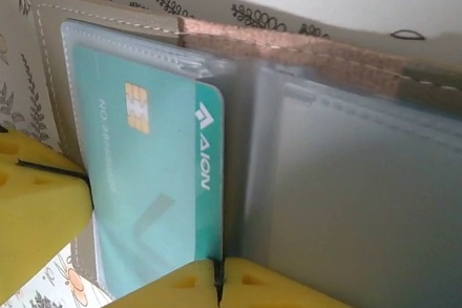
what sideways move puts the gripper in line with the grey pocket located at <399, 219>? Report lengths in centimetres.
Right by 2.9cm.
What is the depth value of the grey pocket located at <399, 219>? Report lengths in centimetres.
6.6cm.
